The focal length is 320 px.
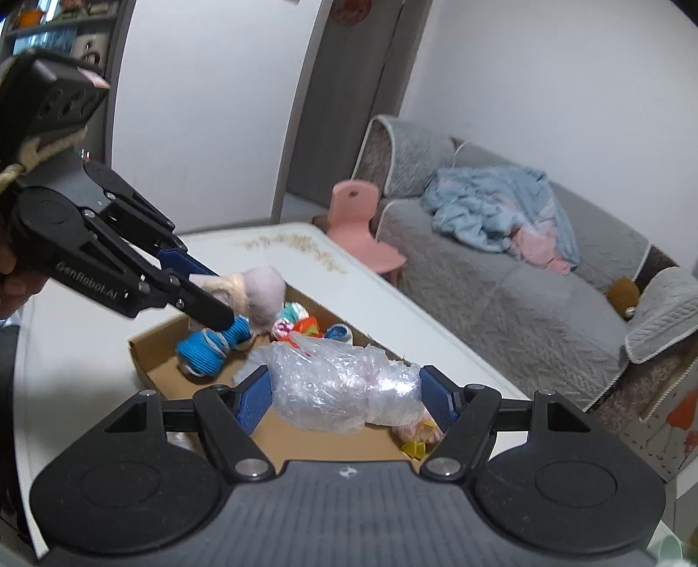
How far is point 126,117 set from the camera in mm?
877

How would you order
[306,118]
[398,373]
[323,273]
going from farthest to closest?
[306,118], [323,273], [398,373]

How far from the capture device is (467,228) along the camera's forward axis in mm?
1178

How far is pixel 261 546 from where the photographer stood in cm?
3.6

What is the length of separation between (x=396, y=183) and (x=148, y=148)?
108.9 centimetres

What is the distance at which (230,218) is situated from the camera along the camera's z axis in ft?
4.94

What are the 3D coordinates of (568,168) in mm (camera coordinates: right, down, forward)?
(1148, -671, 1293)

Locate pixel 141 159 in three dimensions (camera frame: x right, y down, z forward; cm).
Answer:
(-83.1, -55.6, 102.3)

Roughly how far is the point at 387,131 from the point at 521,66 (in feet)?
3.26

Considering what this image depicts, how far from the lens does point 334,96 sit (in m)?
1.93

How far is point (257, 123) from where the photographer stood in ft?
4.27

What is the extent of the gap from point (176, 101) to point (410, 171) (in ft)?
3.54

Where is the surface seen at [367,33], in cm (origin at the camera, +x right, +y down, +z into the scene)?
(13.4, -178.2, 164.2)

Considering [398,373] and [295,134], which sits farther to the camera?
[295,134]

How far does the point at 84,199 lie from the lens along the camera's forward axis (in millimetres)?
130

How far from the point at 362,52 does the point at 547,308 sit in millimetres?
1931

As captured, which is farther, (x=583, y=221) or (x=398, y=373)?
(x=583, y=221)

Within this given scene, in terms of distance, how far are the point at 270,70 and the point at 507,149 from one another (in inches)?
51.26

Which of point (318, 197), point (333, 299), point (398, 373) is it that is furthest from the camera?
point (318, 197)

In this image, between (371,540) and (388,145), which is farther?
(388,145)

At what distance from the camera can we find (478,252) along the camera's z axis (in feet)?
3.83

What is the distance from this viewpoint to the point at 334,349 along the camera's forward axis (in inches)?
5.79

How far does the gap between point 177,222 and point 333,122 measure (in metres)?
1.33
